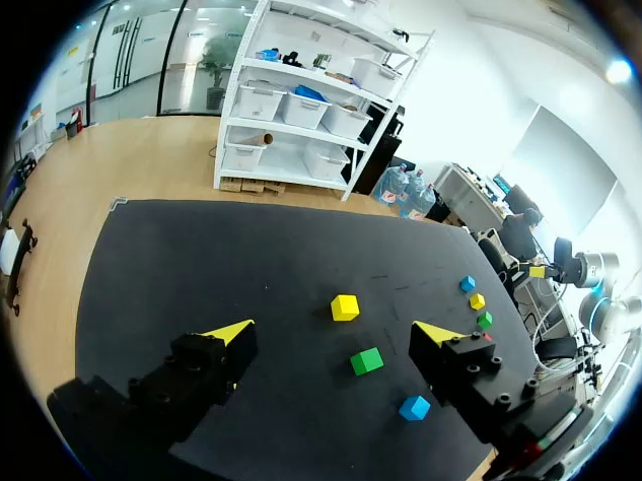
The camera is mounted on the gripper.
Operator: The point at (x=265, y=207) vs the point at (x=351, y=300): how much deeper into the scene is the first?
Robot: 11.2 centimeters
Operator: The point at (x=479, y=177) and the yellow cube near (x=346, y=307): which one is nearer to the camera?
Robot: the yellow cube near (x=346, y=307)
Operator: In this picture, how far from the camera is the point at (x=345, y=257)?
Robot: 40.6 centimeters
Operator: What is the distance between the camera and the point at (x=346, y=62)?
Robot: 131.3 centimeters
